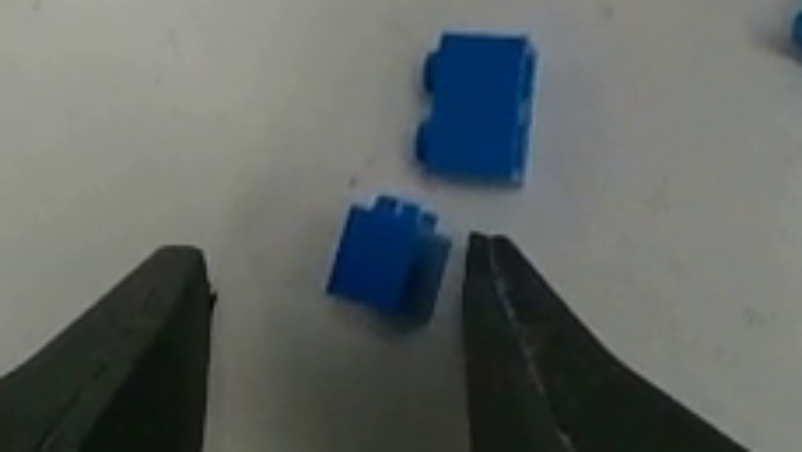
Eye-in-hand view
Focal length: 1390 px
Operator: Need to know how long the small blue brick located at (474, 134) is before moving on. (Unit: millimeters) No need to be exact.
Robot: Approx. 16 mm
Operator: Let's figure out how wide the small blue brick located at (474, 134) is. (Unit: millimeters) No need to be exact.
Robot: Approx. 11 mm
